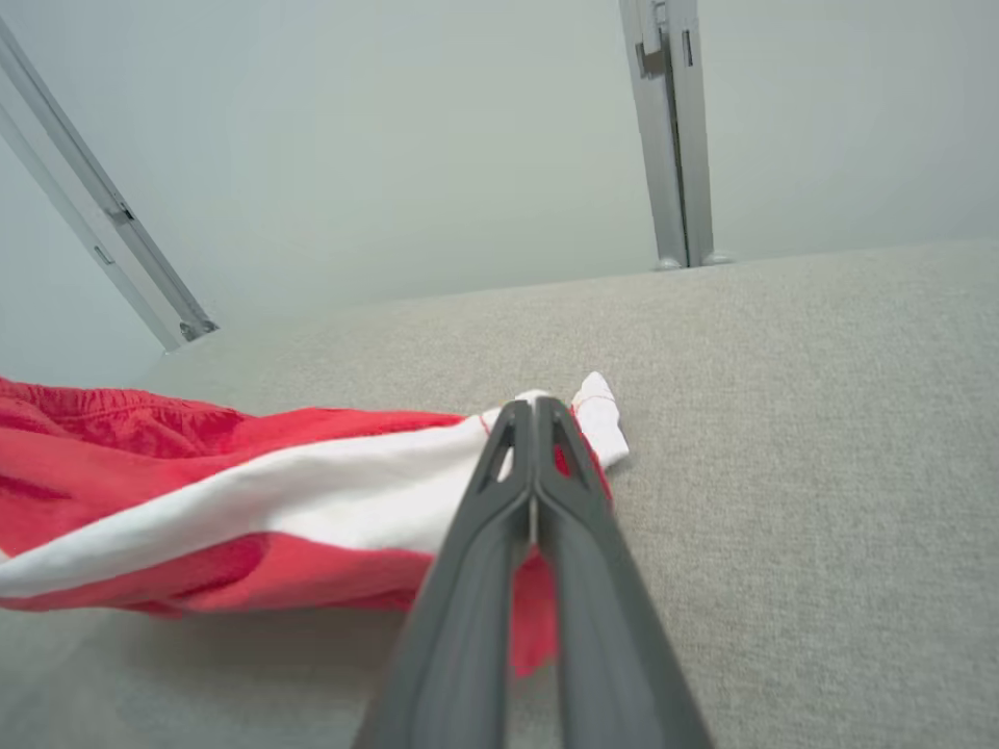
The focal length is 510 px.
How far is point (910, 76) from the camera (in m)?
0.495
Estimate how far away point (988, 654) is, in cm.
15.1
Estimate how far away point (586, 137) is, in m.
0.640
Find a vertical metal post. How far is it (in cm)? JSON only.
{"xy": [670, 135], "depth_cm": 60.9}
